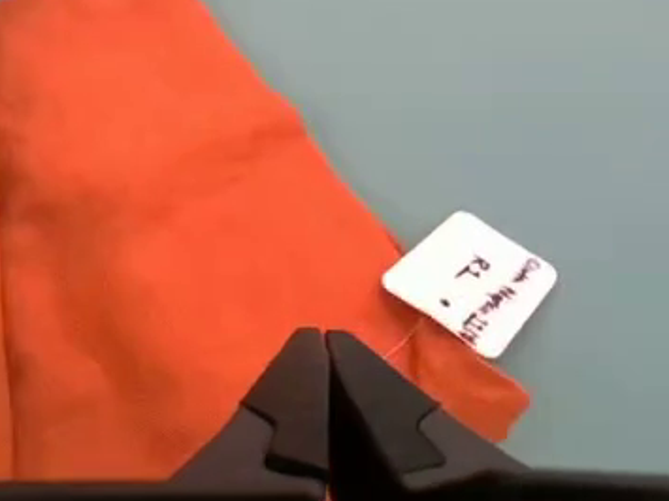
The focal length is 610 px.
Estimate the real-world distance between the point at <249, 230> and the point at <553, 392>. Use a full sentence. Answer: Taking depth into account, the point at <249, 230> and the point at <553, 392> are 11.0 centimeters apart.
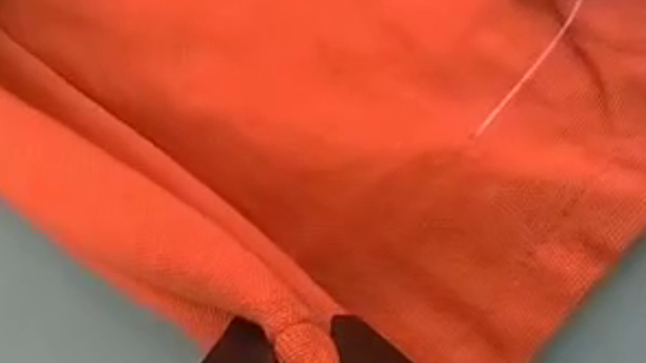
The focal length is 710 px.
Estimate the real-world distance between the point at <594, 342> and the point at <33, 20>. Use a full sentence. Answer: Taking depth into account, the point at <594, 342> and the point at <33, 20> are 18.8 centimeters apart.
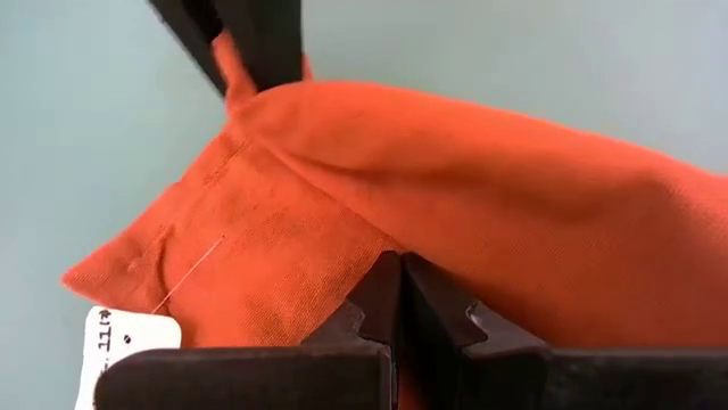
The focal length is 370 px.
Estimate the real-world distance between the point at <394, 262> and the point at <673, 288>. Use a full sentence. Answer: Taking depth into account, the point at <394, 262> and the point at <673, 288> are 7.1 centimeters apart.
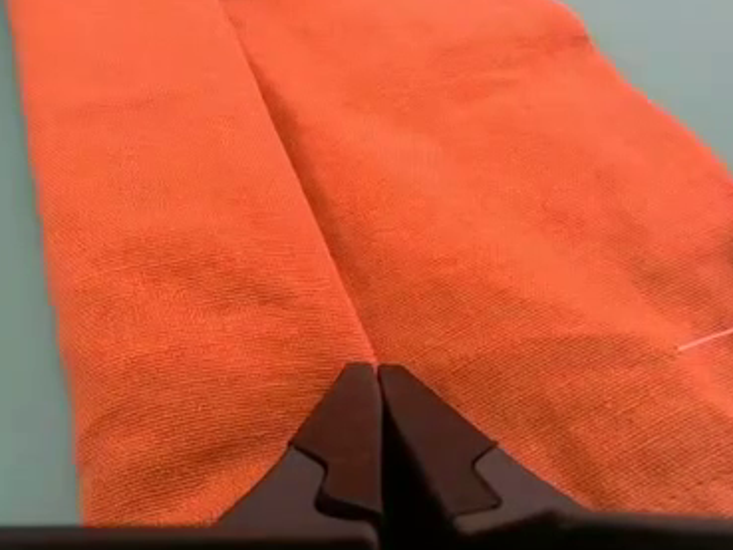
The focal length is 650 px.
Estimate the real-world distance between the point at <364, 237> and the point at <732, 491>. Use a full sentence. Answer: Taking depth into account, the point at <364, 237> and the point at <732, 491> are 9.4 centimeters apart.
